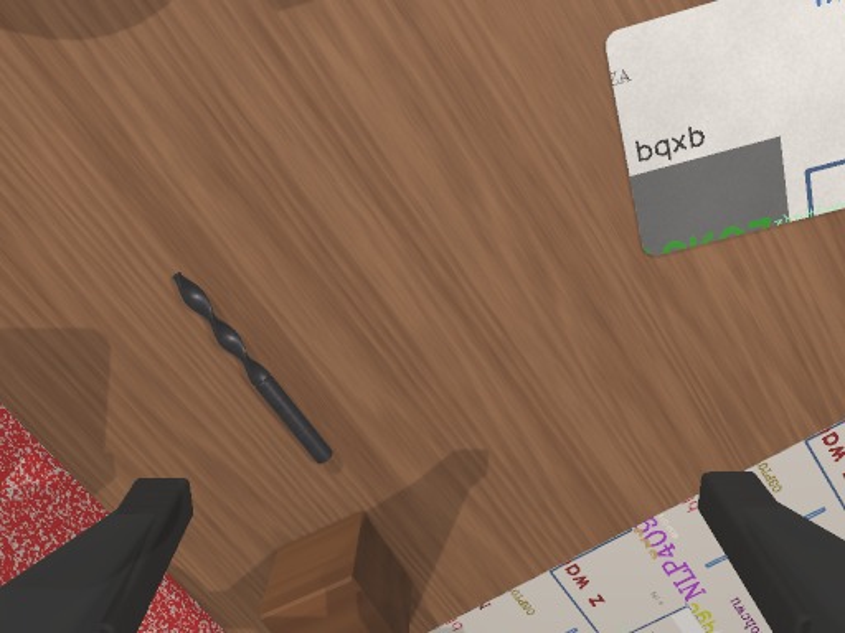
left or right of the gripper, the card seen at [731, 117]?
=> right
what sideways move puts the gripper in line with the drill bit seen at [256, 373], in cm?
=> left by 4.7 cm
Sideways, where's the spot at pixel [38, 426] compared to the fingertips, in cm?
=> left by 11.0 cm
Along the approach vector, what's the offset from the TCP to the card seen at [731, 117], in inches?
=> 2.7 in
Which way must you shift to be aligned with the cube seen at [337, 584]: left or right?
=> left
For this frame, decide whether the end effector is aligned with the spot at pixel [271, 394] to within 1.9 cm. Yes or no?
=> no
